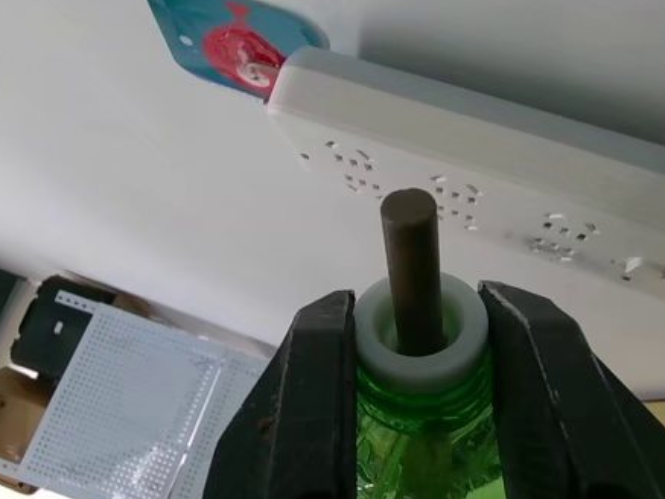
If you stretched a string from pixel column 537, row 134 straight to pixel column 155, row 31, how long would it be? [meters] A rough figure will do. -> 0.17 m.
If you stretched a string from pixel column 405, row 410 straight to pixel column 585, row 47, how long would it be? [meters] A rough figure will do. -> 0.14 m.
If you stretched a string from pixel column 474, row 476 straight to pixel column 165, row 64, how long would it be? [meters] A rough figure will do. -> 0.25 m.
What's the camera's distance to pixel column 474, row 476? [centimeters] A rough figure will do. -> 9 cm.
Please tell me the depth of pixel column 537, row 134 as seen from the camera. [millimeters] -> 170 mm.
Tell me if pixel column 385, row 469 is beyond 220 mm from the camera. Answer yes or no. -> No.
